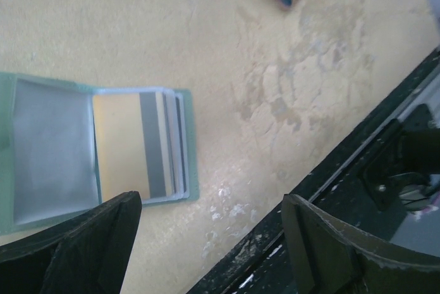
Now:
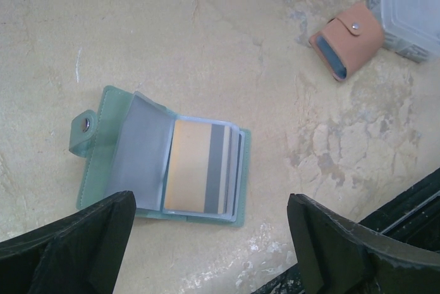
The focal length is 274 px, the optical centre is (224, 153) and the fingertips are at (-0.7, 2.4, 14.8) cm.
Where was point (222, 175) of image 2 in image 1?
[163, 152]
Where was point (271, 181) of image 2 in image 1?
[223, 142]
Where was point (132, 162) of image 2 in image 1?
[44, 162]
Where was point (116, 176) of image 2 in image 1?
[25, 185]
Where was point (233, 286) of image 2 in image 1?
[200, 258]
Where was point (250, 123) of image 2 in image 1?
[188, 80]
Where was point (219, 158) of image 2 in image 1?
[155, 132]
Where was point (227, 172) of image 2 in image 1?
[169, 145]
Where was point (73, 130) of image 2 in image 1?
out of view
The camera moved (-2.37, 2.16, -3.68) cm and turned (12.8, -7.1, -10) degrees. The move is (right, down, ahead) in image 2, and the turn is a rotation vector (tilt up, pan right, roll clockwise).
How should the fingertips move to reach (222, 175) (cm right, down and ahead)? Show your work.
In image 1: (163, 152)
Lens distortion: small
Without the rotation = (163, 152) rotated by (-12.8, 7.1, 10) degrees = (193, 206)
Disparity in y = 206 − 175 = 31 px
Pixels from centre = 206 − 153 = 53 px
Depth = (focal length × move down − pixels from centre × move ahead) / disparity = (274 × 2.16 − 53 × (-3.68)) / 31 = (591.84 − (-195.04)) / 31 = 786.88 / 31 = 25.4 cm
Right of the camera = (x − centre x) × depth / focal length = (222 − 224) × 25.4 / 274 = -0.2 cm
Down from the camera = (y − centre y) × depth / focal length = (175 − 153) × 25.4 / 274 = 2.0 cm
From the fingertips = (right, down, depth) − fingertips = (-0.2, 2.0, 25.4) − (-0.7, 2.4, 14.8) = (0.5, -0.4, 10.6) cm
Between the fingers? no
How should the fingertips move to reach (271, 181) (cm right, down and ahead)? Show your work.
In image 1: (223, 142)
Lens distortion: small
Without the rotation = (223, 142) rotated by (-12.8, 7.1, 10) degrees = (254, 207)
Disparity in y = 207 − 181 = 26 px
Pixels from centre = 207 − 153 = 54 px
Depth = (focal length × move down − pixels from centre × move ahead) / disparity = (274 × 2.16 − 54 × (-3.68)) / 26 = (591.84 − (-198.72)) / 26 = 790.56 / 26 = 30.4 cm
Right of the camera = (x − centre x) × depth / focal length = (271 − 224) × 30.4 / 274 = 5.2 cm
Down from the camera = (y − centre y) × depth / focal length = (181 − 153) × 30.4 / 274 = 3.1 cm
From the fingertips = (right, down, depth) − fingertips = (5.2, 3.1, 30.4) − (-0.7, 2.4, 14.8) = (5.9, 0.7, 15.6) cm
Between the fingers? no
